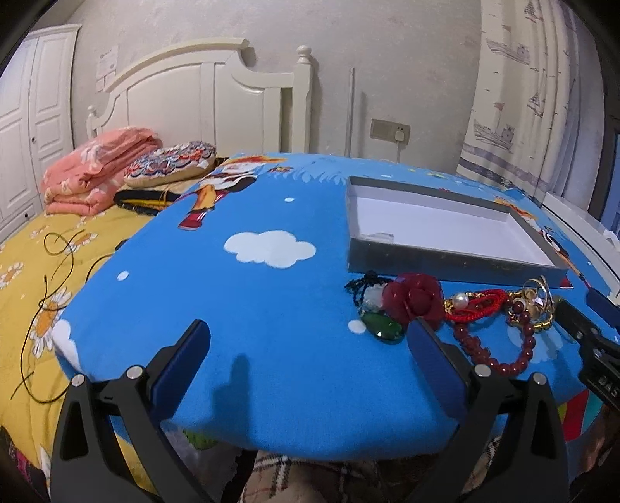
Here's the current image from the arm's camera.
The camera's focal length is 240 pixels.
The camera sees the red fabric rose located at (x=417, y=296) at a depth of 141 mm.
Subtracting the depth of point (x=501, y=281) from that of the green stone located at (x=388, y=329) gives -40 mm.
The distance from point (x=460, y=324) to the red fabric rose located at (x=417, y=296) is 45 mm.
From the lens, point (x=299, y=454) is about 87 mm away.
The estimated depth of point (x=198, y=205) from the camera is 306 mm.
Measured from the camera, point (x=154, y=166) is 621 mm away.
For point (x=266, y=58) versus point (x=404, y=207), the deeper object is point (x=266, y=58).
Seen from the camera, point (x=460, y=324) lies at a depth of 142 mm.
